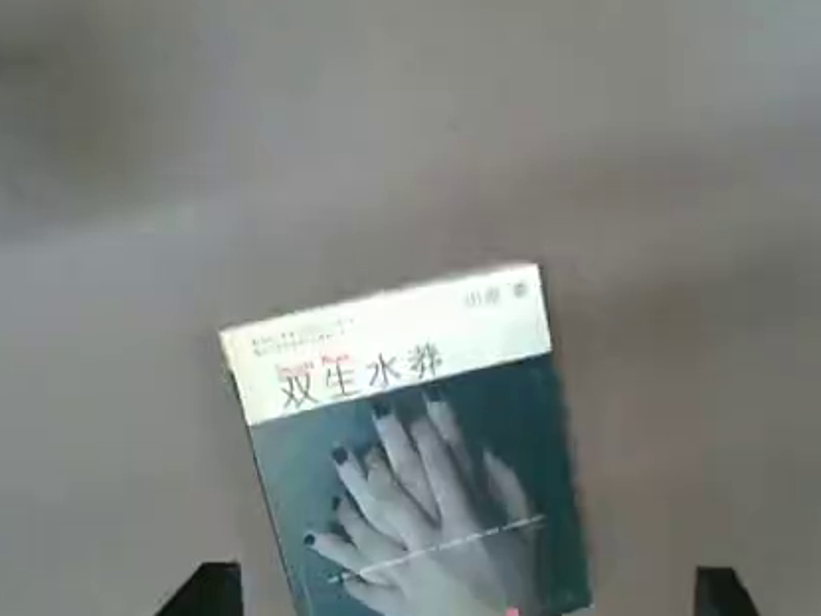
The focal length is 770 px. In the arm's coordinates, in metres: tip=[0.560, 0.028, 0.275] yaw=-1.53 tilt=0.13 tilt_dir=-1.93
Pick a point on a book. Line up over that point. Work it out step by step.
Book: pixel (406, 420)
Spot straight below the gripper: (448, 339)
Error right in the picture ≈ -0.023 m
Error up in the picture ≈ -0.043 m
Picture right, in the arm's axes = (cos(yaw), sin(yaw)) = (cos(-1.53), sin(-1.53)) = (0.041, -0.999)
Picture up, in the arm's axes = (-sin(yaw), cos(yaw)) = (0.999, 0.041)
Move = error right * picture right + error up * picture up = -0.023 * (0.041, -0.999) + (-0.043) * (0.999, 0.041) = (-0.044, 0.021) m
New position = tip + move = (0.560, 0.028) + (-0.044, 0.021) = (0.516, 0.049) m
Length of the move = sqrt((-0.044)^2 + 0.021^2) = 0.049 m
Lined up already (within 0.02 m)? 0.049 >= 0.02, so no
